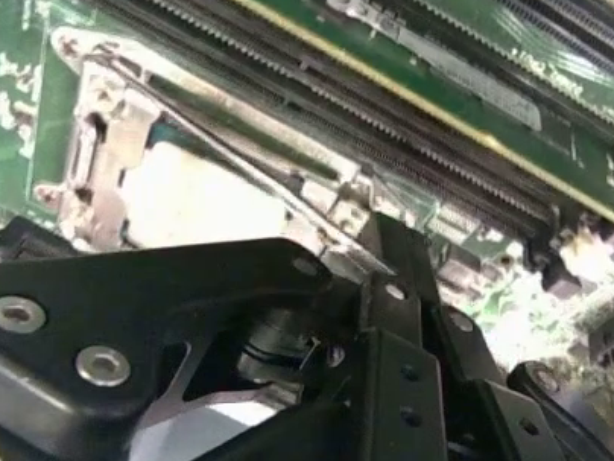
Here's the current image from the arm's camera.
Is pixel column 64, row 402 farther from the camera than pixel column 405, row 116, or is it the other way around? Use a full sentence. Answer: From the camera's viewpoint, the farther of pixel column 64, row 402 and pixel column 405, row 116 is pixel column 405, row 116.
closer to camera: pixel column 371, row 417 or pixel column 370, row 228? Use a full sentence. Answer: Between pixel column 371, row 417 and pixel column 370, row 228, the lens is nearest to pixel column 371, row 417.
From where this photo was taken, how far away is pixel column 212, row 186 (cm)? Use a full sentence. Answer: Along the camera's viewing axis, pixel column 212, row 186 is 16.7 cm out.
